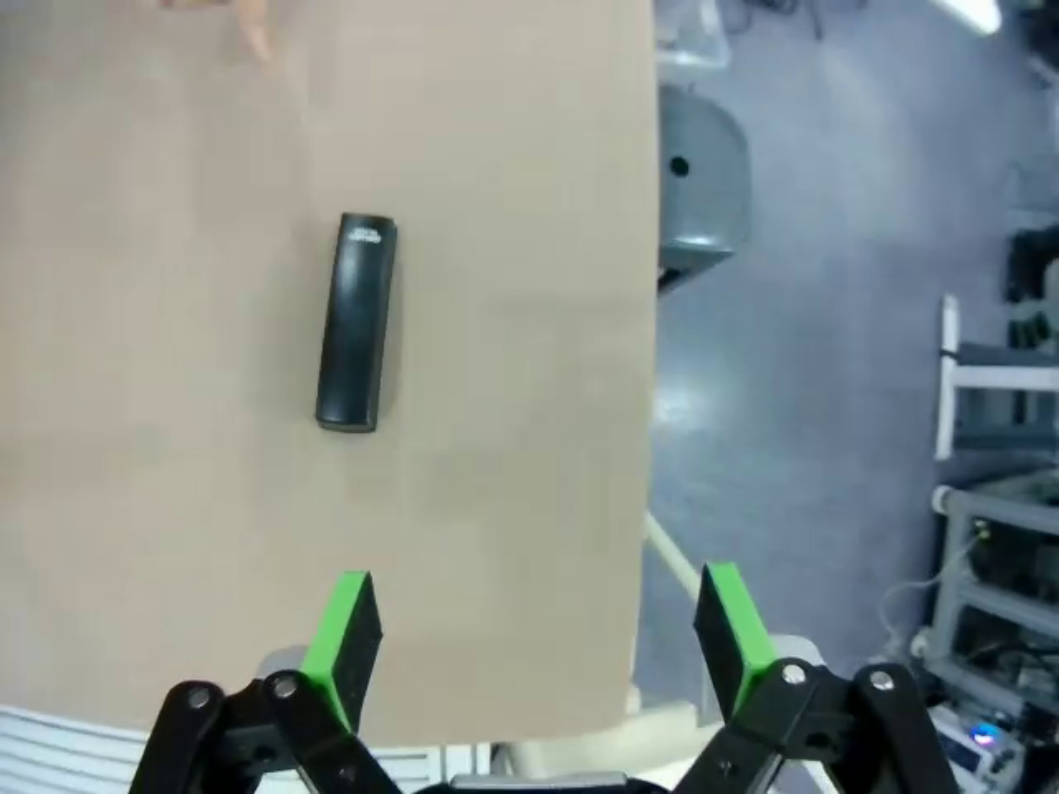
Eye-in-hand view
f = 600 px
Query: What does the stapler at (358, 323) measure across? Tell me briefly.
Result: Roughly 3.0 cm.
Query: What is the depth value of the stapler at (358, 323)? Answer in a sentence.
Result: Its depth is about 28.5 cm.
